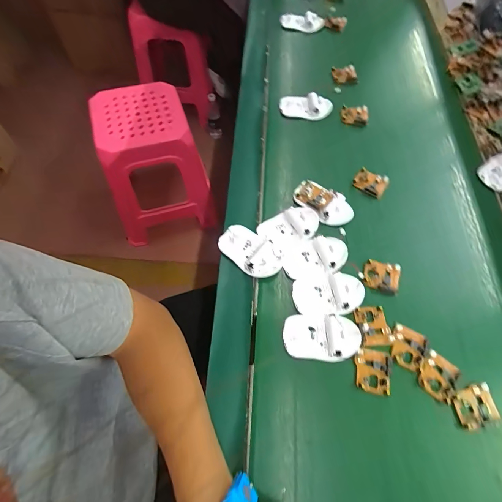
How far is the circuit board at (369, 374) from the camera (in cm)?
38.1
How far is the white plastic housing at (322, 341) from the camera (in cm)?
39.6
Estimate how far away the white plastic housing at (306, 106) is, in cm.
59.4
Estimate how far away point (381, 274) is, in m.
0.43
